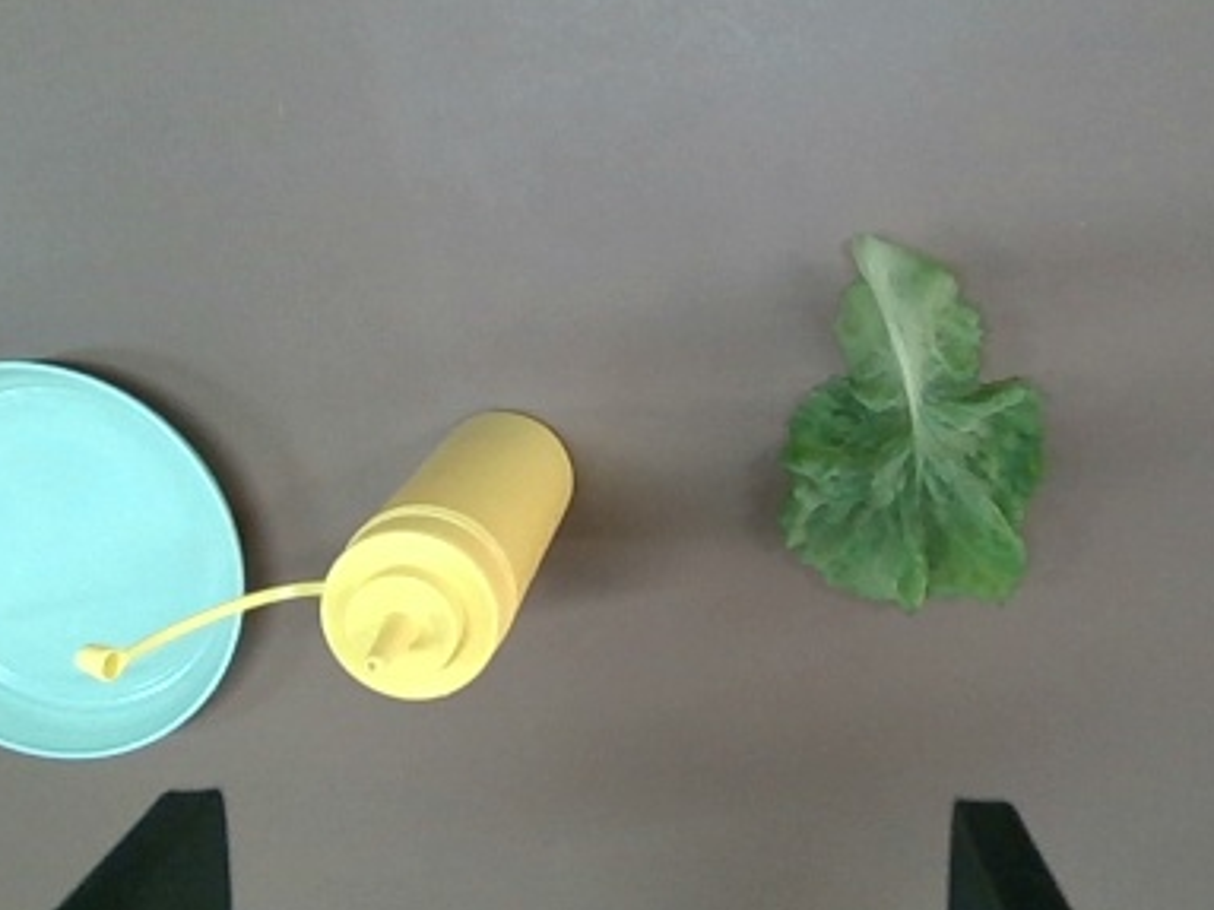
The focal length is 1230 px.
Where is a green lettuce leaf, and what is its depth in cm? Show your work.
Location: (911, 461)
Edges: (874, 596), (971, 304)
Size in pixels = √((971 − 874)² + (596 − 304)²) = 308 px
True size ≈ 13.9 cm
Distance from the camera = focal length × true size / size in pixels = 1230 × 13.9 / 308 = 55.5 cm
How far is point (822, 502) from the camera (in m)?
0.55
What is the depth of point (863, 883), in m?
0.60
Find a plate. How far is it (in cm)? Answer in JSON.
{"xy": [30, 518], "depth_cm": 59.2}
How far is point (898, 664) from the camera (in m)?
0.58
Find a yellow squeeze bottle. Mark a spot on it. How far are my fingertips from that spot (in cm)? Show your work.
Where the fingertips would meet: pixel (601, 826), depth ≈ 16.4 cm
Yellow squeeze bottle: pixel (426, 588), depth ≈ 40.0 cm
Forward = object depth − fingertip depth = 40.0 − 16.4 = 23.6 cm
Right of the fingertips ≈ -7.3 cm
Down from the fingertips ≈ 0.8 cm
Total distance = √(forward² + right² + down²) = √(23.6² + (-7.3)² + 0.8²) = 24.7 cm
